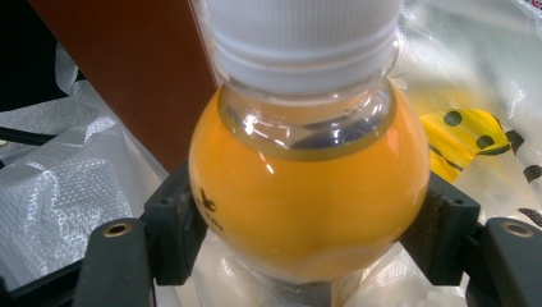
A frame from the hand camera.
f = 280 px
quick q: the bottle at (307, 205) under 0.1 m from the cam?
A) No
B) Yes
B

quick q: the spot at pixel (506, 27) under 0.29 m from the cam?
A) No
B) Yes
B

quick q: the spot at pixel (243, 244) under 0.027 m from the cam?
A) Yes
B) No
B

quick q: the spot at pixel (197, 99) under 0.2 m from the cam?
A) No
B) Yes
B

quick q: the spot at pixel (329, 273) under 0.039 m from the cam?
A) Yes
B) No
B

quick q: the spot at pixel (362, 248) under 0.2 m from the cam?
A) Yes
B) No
A

